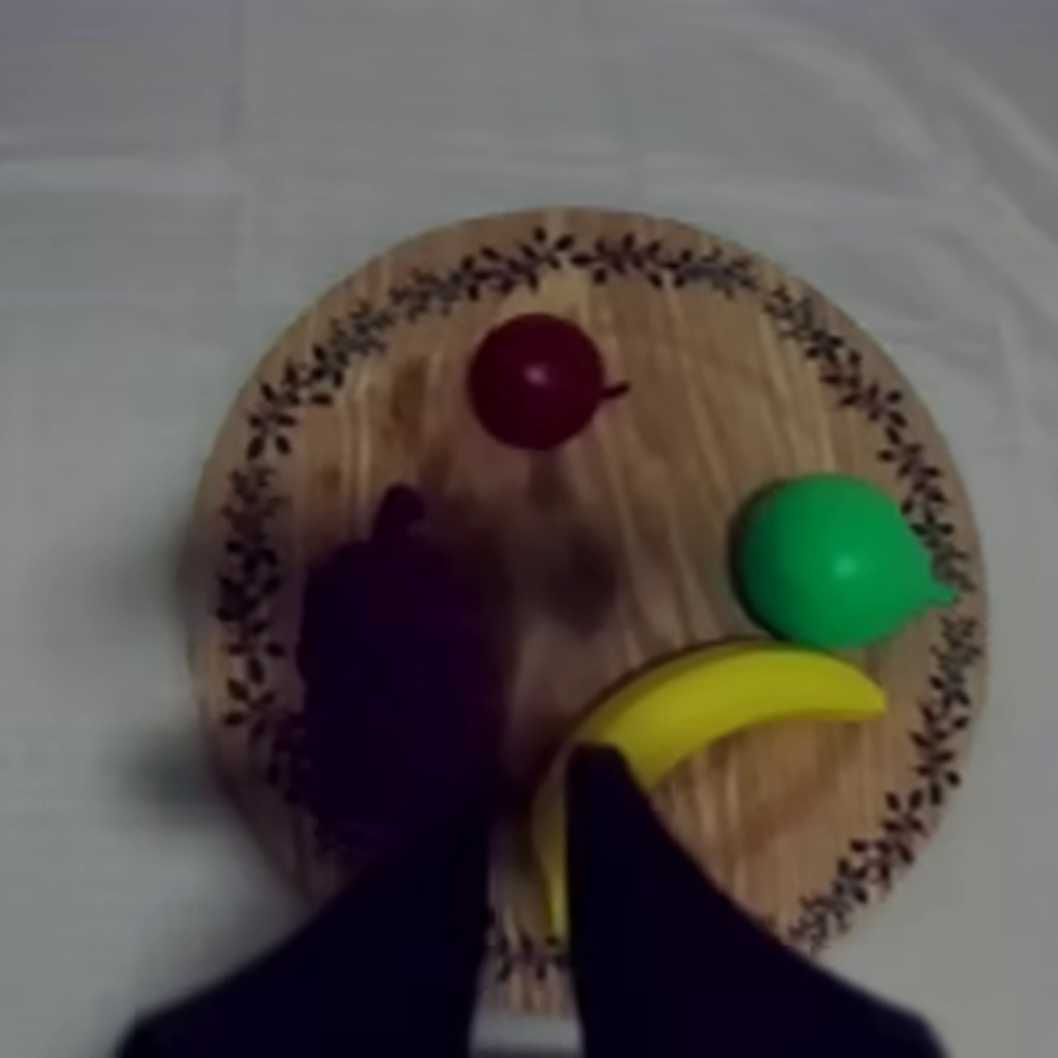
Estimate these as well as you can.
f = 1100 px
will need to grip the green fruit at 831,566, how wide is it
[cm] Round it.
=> Just about 6 cm.
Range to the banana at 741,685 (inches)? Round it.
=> Close to 14 in.
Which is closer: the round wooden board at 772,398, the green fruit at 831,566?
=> The green fruit is closer.
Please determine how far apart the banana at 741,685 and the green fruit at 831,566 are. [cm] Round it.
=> Roughly 5 cm in a straight line.
